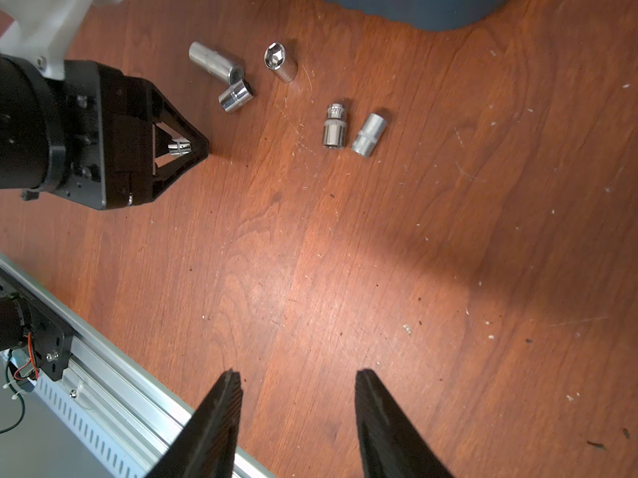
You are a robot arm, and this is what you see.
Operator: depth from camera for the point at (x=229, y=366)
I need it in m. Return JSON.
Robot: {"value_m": 0.232}
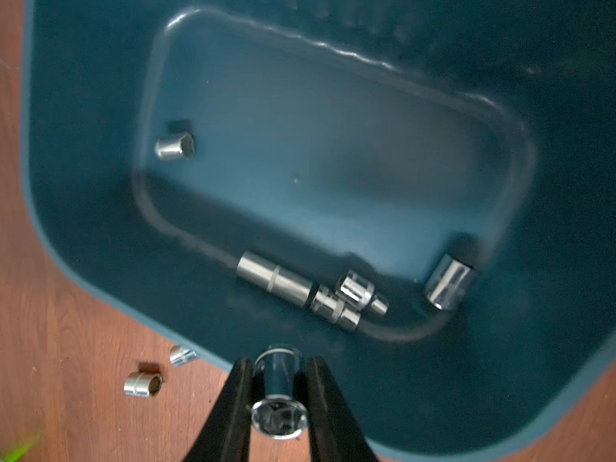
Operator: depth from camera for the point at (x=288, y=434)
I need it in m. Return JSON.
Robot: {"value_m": 0.084}
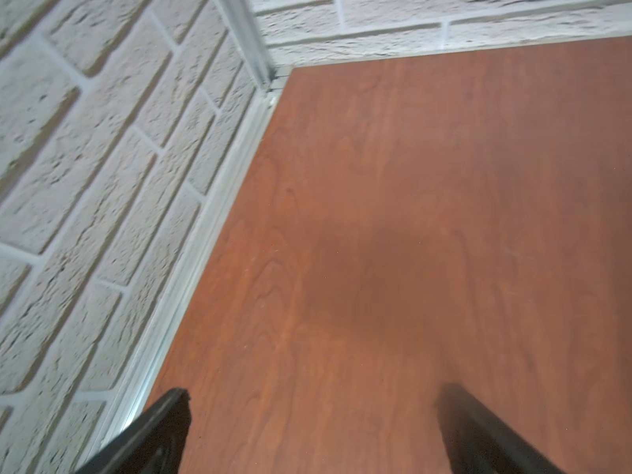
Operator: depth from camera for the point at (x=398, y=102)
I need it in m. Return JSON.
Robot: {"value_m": 0.353}
